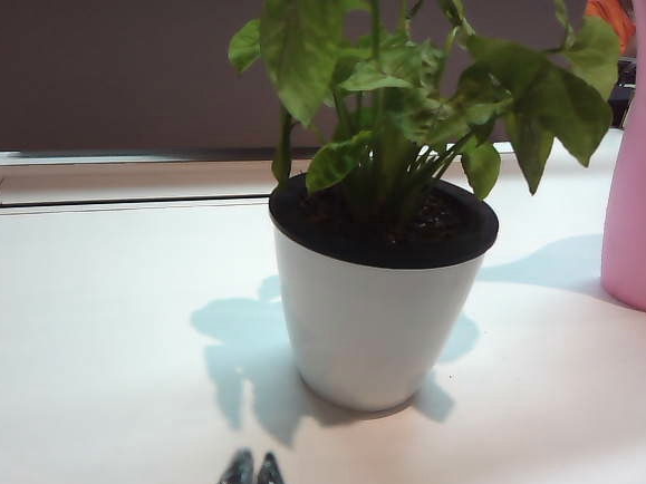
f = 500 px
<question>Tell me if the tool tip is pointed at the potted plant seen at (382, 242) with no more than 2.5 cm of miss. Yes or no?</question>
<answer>No.</answer>
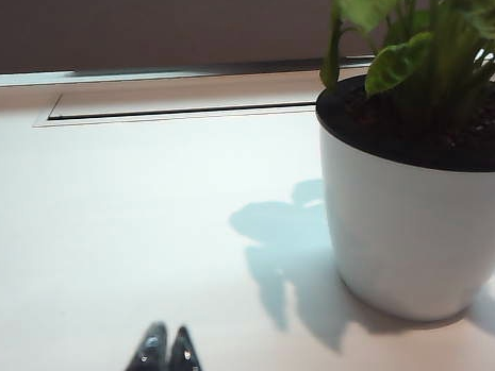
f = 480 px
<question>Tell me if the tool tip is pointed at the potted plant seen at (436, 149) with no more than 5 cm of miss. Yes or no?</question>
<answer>No.</answer>
